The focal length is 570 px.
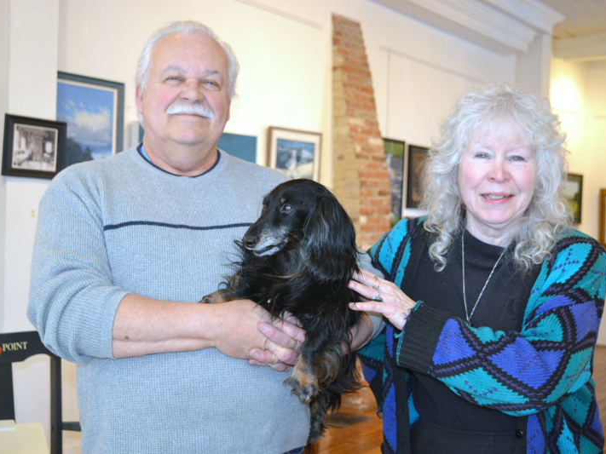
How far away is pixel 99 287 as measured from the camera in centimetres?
133

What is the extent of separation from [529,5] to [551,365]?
7.04 meters

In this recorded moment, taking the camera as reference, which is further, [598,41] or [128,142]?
[598,41]

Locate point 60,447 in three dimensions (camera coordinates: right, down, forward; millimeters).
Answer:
(-984, 898, 2335)

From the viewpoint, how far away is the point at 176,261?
1.53 metres

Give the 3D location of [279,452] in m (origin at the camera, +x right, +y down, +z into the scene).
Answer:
(-0.07, 0.62, 1.57)

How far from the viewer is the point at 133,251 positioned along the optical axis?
4.88ft

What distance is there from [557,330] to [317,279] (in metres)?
0.65

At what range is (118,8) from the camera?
4.02 m

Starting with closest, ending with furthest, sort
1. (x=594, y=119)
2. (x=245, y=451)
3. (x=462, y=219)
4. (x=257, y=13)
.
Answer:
(x=245, y=451), (x=462, y=219), (x=257, y=13), (x=594, y=119)

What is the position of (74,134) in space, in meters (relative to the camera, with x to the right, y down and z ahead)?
(-1.52, -0.62, 3.82)

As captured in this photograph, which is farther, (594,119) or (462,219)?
(594,119)

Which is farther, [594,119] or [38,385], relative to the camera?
[594,119]

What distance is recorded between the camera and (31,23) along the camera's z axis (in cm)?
342

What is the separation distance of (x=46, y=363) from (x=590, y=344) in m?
3.25

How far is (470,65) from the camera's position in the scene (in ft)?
24.8

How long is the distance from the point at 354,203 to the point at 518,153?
3781 mm

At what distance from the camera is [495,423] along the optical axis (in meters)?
1.59

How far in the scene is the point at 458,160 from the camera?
69.0 inches

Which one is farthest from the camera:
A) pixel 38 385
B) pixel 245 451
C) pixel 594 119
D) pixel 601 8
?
pixel 594 119

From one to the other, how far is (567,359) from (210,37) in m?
1.35

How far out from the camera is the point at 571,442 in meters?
1.53

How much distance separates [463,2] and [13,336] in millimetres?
6077
